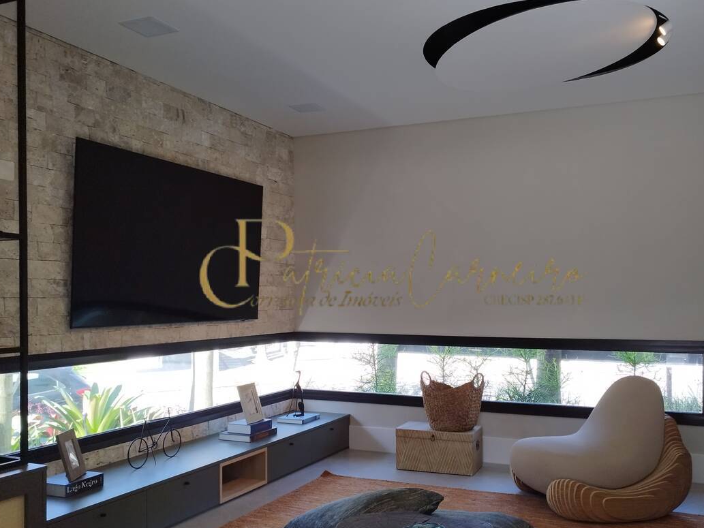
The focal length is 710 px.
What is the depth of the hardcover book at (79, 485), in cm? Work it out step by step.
Edges: (46, 489), (104, 481)
True size: about 30.1 cm
Size in the image = sqrt((104 - 46)^2 + (489 - 481)^2) = 59 px
Distance from the camera = focal length * true size / size in the image = 710 * 30.1 / 59 = 362.2 cm
